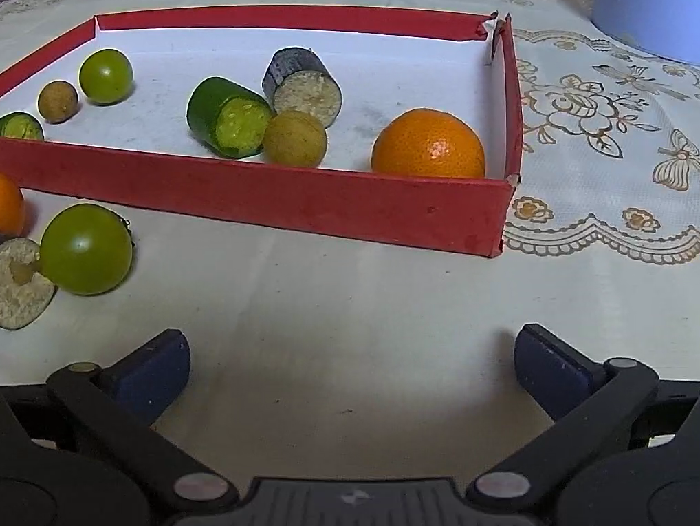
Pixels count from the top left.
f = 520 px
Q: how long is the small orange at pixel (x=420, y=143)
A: 40 mm
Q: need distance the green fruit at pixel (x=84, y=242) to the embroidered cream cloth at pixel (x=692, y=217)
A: 260 mm
